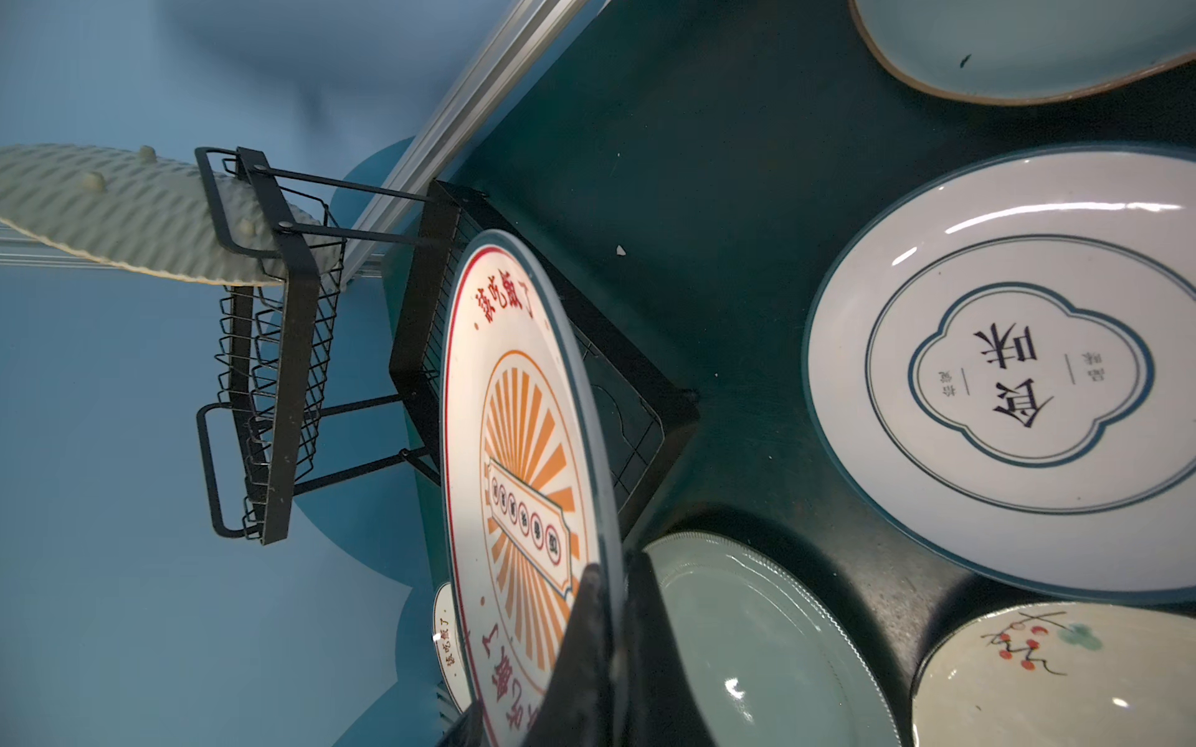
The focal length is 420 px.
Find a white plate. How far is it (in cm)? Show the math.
Position in the image: (1019, 447)
Edges: (1000, 160), (1000, 577)
Size in the image = 577 - 160 = 417 px
Actual size ≈ 19.9 cm
Distance = focal length * actual size / size in the image = 420 * 19.9 / 417 = 20.0 cm
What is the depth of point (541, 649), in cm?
14.0
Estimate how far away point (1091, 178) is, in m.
0.196
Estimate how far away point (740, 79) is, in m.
0.308
